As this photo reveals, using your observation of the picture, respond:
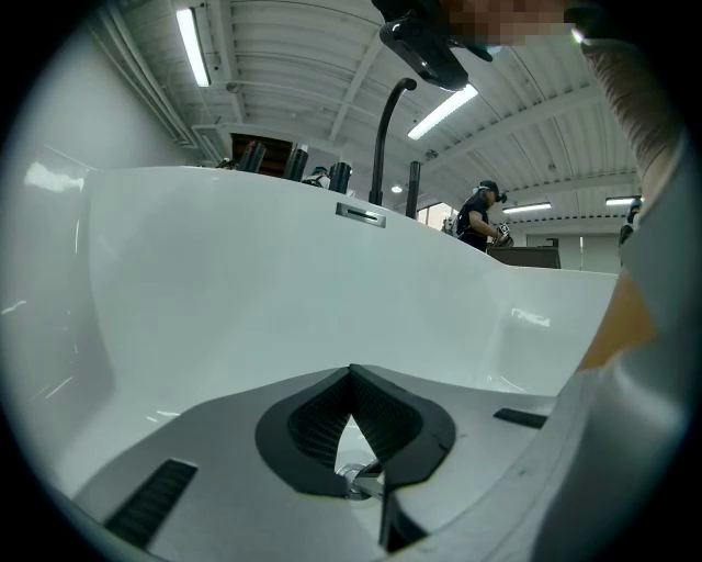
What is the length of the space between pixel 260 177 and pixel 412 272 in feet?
1.24

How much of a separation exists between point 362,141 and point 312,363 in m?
3.48

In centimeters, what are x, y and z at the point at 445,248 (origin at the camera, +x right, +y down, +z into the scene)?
(25.9, -9.1, 41.3)

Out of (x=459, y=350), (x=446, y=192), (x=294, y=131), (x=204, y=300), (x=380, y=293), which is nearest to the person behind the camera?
(x=204, y=300)

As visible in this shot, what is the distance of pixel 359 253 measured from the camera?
32.5 cm

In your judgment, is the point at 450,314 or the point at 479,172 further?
the point at 479,172

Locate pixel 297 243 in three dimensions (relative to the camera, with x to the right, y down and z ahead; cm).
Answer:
(-9.6, -7.0, 28.7)

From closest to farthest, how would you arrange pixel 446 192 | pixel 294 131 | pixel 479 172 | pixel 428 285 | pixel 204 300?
pixel 204 300
pixel 428 285
pixel 294 131
pixel 479 172
pixel 446 192

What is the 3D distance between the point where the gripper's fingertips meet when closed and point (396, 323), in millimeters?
275

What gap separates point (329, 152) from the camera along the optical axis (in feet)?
8.30

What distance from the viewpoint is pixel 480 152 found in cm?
192.7

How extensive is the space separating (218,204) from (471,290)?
68.2cm

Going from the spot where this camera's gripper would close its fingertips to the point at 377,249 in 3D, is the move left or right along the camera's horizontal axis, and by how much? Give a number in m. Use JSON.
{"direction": "right", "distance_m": 0.048}

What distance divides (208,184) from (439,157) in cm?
348.2

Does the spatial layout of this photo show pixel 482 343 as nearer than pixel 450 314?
No

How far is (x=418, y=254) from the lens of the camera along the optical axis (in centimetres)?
37.8

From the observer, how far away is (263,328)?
0.901 ft

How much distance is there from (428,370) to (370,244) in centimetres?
37.8

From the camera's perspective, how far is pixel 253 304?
0.877 feet

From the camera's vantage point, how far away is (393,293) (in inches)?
14.08

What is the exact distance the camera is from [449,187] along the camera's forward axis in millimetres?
3261

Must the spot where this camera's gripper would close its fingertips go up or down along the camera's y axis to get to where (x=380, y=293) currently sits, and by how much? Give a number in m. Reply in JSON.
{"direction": "up", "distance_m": 0.029}

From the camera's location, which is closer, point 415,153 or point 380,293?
point 380,293

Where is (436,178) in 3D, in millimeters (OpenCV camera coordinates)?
(1895, -2320, 3117)

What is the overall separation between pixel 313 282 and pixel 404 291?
0.20 metres

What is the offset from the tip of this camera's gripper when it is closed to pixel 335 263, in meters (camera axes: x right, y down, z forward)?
(-0.038, -0.087, 0.201)

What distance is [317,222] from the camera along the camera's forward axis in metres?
0.30
